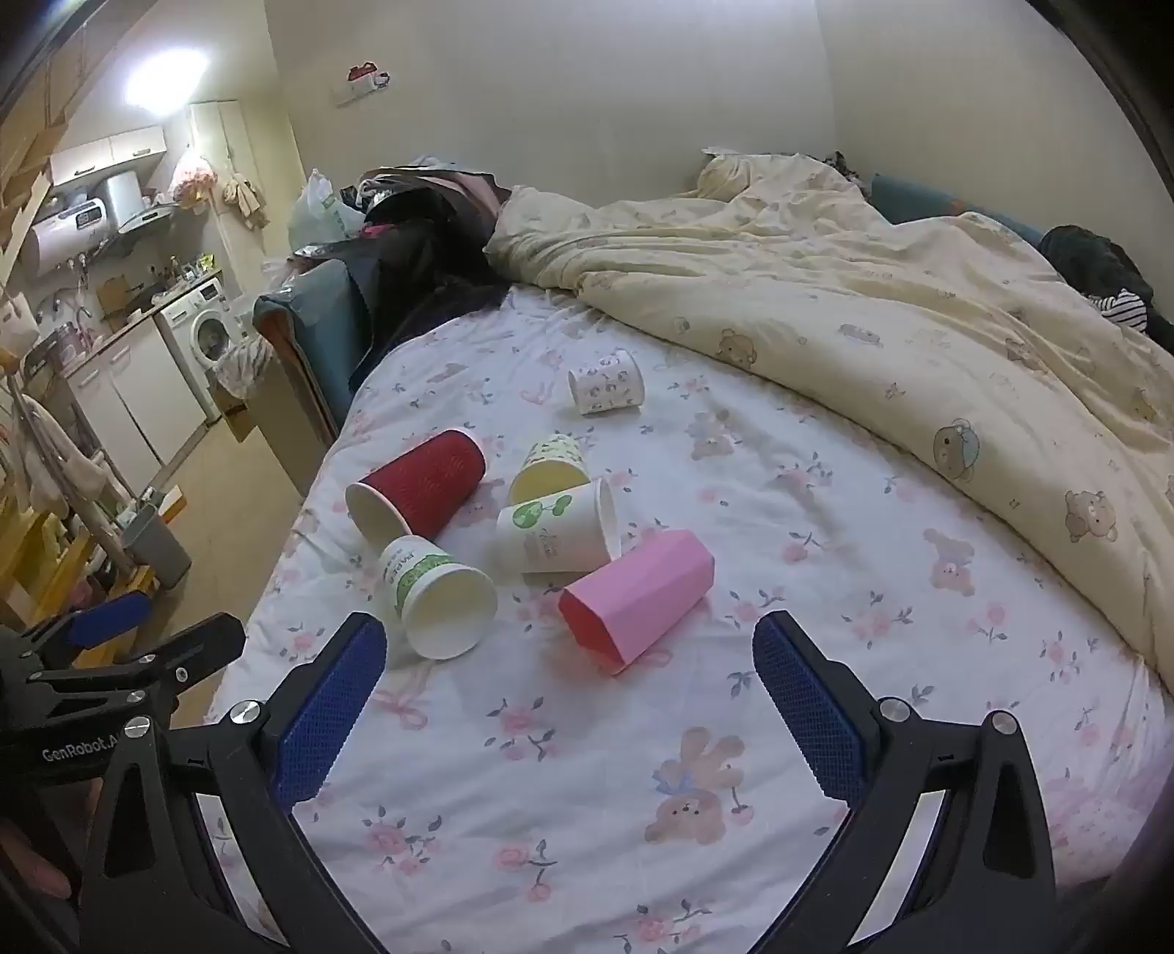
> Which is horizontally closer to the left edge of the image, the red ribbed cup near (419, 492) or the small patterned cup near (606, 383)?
the red ribbed cup
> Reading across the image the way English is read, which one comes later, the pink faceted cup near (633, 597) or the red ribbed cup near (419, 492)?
the pink faceted cup
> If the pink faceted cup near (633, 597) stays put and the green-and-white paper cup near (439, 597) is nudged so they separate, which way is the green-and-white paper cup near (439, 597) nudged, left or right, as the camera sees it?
left
